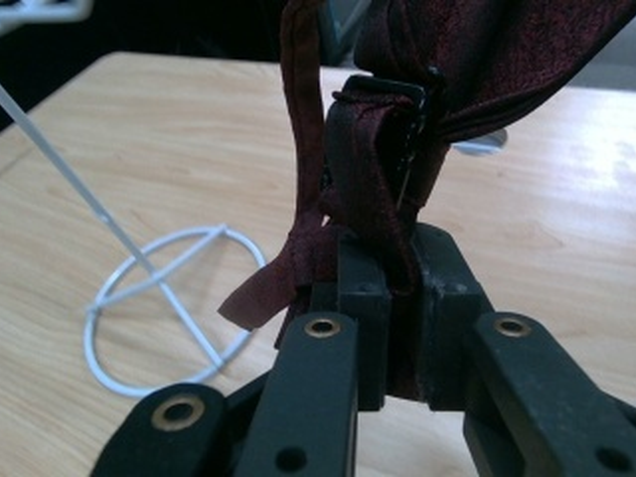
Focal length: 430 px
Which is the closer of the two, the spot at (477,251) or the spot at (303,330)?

spot at (303,330)

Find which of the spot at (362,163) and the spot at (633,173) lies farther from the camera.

spot at (633,173)

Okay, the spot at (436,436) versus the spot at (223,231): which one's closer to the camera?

spot at (436,436)

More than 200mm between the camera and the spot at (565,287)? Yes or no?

Yes

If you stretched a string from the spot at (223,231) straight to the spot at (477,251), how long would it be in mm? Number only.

195

